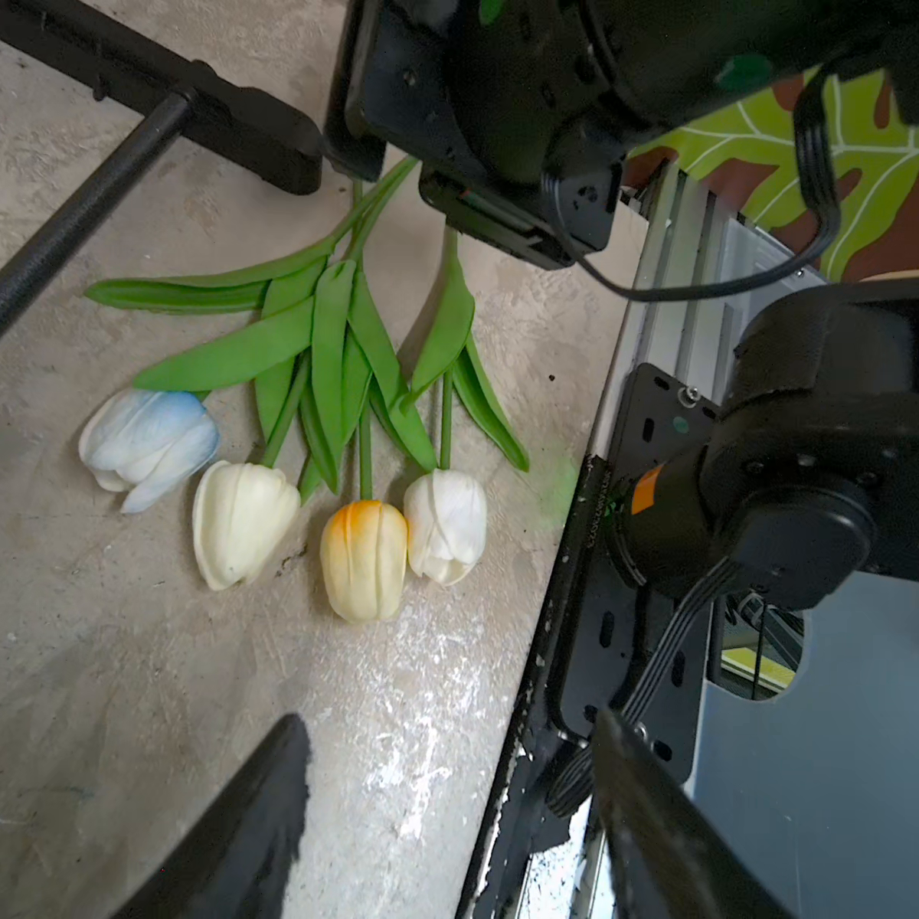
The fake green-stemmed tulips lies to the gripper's left.
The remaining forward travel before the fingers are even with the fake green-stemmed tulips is 9.1cm.
